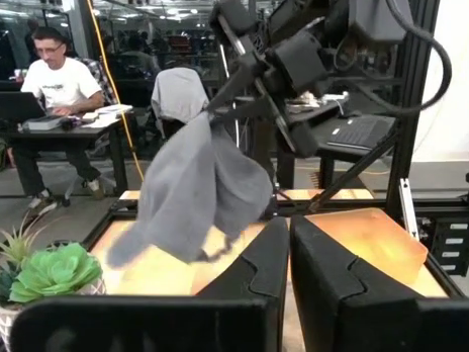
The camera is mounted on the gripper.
[request] If you cut the photo vertically between the plant at [44, 274] and the grey hat at [198, 190], would the grey hat at [198, 190] be on the right-hand piece?
[reply] yes
[request] From the camera's view, the space between the grey hat at [198, 190] and the plant at [44, 274] lies on which side of the plant at [44, 274], right or left?
[reply] right
